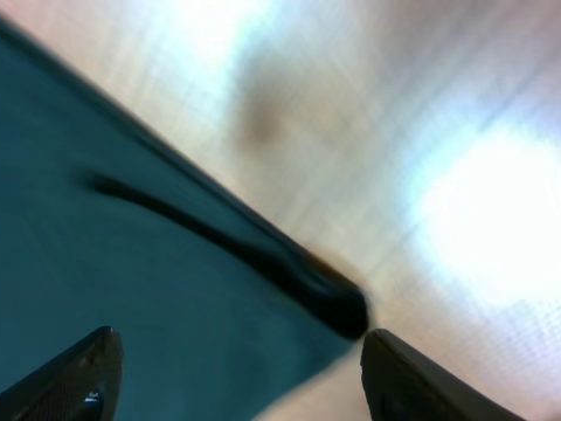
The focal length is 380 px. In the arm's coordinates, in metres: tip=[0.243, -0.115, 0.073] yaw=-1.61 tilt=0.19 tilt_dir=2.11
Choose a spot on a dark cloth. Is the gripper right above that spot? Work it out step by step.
Dark cloth: at (19, 259)
Spot straight below the gripper: (272, 193)
Gap right in the picture ≈ -0.144 m
Gap up in the picture ≈ -0.057 m
Picture right, in the arm's axes = (cos(yaw), sin(yaw)) = (cos(-1.61), sin(-1.61)) = (-0.039, -0.999)
Picture up, in the arm's axes = (-sin(yaw), cos(yaw)) = (0.999, -0.039)
Move = gap right * picture right + gap up * picture up = -0.144 * (-0.039, -0.999) + (-0.057) * (0.999, -0.039) = (-0.051, 0.146) m
Target = tip + move = (0.243, -0.115) + (-0.051, 0.146) = (0.192, 0.031) m
Length of the move = sqrt((-0.051)^2 + 0.146^2) = 0.155 m
Lined up (within 0.02 m)? 0.155 >= 0.02, so no
